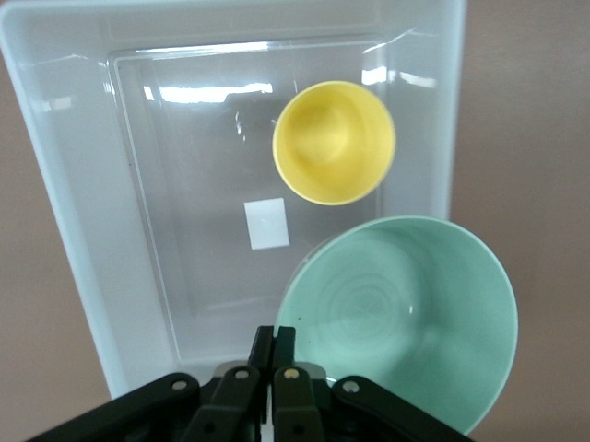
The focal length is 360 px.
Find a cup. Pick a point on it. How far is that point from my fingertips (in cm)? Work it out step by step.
Where the fingertips would meet: pixel (275, 359), depth: about 16.4 cm
Cup: pixel (335, 133), depth: about 30.0 cm
Forward = object depth - fingertip depth = 30.0 - 16.4 = 13.6 cm
Right of the fingertips: about 4.2 cm
Down from the fingertips: about -14.0 cm
Distance = sqrt(forward^2 + right^2 + down^2) = sqrt(13.6^2 + 4.2^2 + (-14.0)^2) = 20.0 cm
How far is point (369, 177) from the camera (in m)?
0.247
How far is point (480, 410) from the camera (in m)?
0.169
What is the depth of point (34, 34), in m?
0.191
